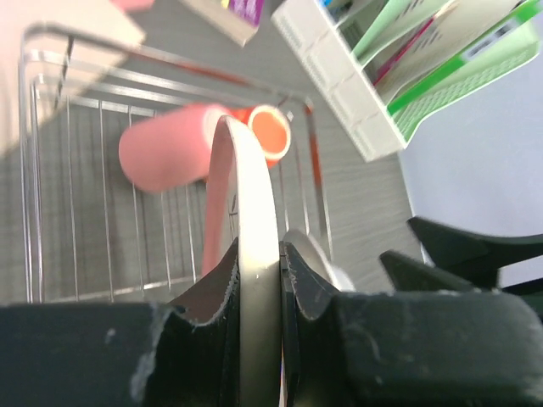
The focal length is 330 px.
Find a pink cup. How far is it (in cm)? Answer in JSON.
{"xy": [165, 150], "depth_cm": 29.8}
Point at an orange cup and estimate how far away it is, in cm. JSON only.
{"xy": [268, 123], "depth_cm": 35.3}
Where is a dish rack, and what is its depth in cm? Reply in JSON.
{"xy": [103, 239], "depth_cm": 35.1}
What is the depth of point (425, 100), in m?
0.682
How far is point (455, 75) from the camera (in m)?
0.637
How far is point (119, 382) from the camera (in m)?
0.029
